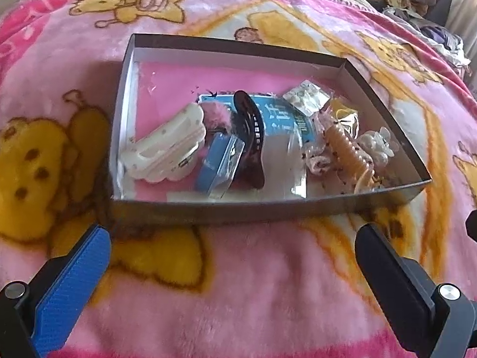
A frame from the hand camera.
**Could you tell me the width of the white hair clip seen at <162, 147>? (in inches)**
1.8 in

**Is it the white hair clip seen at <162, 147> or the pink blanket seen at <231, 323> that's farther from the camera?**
The white hair clip

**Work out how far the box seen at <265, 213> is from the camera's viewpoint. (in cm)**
22.0 cm

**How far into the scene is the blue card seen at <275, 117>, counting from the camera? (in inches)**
12.8 in

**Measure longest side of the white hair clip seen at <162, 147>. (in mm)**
71 mm

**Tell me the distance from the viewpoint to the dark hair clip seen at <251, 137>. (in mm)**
259 mm

